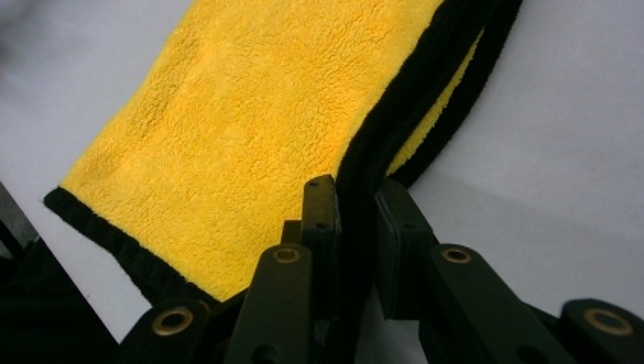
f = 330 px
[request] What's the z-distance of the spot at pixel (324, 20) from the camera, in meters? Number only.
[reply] 0.140
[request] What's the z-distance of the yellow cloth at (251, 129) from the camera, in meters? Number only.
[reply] 0.137
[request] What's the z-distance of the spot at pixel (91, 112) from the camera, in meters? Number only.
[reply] 0.203
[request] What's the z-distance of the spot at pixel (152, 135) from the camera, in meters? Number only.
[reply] 0.155
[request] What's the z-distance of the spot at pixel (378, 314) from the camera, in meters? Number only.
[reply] 0.089
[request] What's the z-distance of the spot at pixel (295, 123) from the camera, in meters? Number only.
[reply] 0.131
